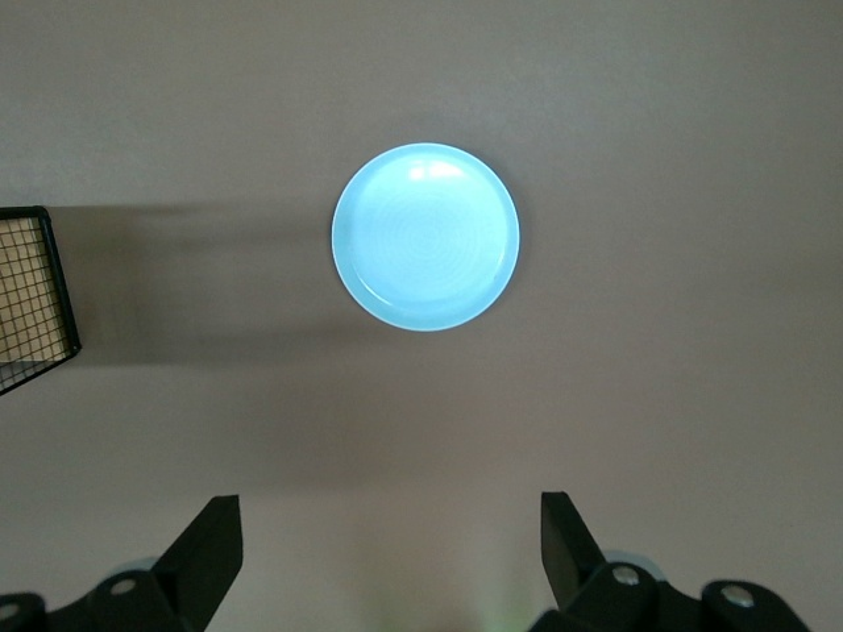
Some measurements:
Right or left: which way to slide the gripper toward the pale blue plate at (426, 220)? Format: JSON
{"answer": "right"}
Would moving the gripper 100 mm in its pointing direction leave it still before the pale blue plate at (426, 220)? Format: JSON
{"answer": true}
